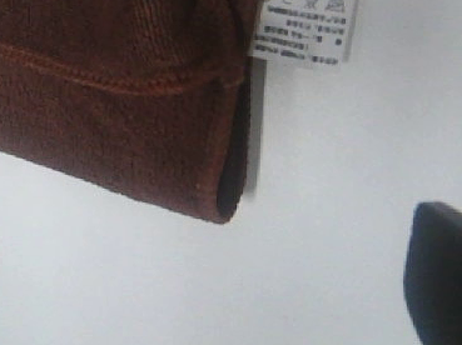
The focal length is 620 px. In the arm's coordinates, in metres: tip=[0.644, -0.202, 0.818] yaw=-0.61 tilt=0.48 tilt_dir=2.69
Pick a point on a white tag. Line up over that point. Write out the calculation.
White tag: pixel (306, 19)
Going straight down, the gripper lands at: (292, 111)
Error right in the picture ~ 0.001 m
Error up in the picture ~ 0.028 m
Picture right, in the arm's axes = (cos(yaw), sin(yaw)) = (cos(-0.61), sin(-0.61)) = (0.820, -0.573)
Picture up, in the arm's axes = (-sin(yaw), cos(yaw)) = (0.573, 0.820)
Move = error right * picture right + error up * picture up = 0.001 * (0.820, -0.573) + 0.028 * (0.573, 0.820) = (0.017, 0.022) m
New position = tip + move = (0.644, -0.202) + (0.017, 0.022) = (0.661, -0.180) m
Length of the move = sqrt(0.017**2 + 0.022**2) = 0.028 m
Already lined up (within 0.02 m)? 0.028 >= 0.02, so no
